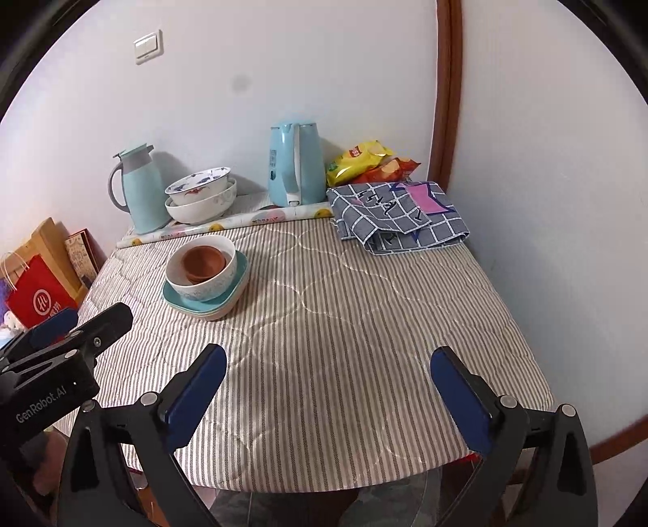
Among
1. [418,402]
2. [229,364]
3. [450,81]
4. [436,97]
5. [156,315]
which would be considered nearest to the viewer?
[418,402]

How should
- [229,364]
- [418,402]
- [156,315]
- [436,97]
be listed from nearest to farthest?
1. [418,402]
2. [229,364]
3. [156,315]
4. [436,97]

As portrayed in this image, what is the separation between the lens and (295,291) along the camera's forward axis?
1.312 feet

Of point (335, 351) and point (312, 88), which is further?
point (312, 88)

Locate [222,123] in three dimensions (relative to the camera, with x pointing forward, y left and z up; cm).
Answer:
(52.9, 28.5, 40.7)

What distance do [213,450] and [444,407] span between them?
287 millimetres

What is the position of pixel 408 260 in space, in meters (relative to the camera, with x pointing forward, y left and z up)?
(0.448, -0.148, 0.031)

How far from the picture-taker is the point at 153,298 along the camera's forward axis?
39.0 centimetres

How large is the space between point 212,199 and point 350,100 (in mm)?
437

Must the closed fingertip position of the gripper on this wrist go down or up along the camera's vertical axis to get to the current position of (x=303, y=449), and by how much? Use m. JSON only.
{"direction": "down", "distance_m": 0.158}

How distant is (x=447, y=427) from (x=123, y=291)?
0.630m

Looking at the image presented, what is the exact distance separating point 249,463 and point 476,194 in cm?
73.4

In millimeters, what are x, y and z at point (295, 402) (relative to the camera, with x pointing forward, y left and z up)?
(271, 40, -151)

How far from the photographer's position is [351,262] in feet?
1.460

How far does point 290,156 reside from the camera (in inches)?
17.42

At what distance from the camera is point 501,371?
279 mm

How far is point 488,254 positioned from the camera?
55.3 cm

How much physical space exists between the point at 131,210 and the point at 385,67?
0.779m

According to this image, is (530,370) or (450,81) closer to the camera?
(530,370)

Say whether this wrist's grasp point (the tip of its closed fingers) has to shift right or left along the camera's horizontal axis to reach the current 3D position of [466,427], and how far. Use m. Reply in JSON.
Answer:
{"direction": "right", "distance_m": 0.050}

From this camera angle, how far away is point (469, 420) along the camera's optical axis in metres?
0.069

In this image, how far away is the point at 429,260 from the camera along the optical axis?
1.476 feet

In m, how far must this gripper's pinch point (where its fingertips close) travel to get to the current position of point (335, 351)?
0.201

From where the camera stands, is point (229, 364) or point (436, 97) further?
point (436, 97)

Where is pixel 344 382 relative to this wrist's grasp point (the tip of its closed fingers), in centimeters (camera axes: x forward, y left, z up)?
(16.0, -1.7, -9.5)

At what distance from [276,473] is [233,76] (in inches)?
30.97

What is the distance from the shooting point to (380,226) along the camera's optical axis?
42.5cm
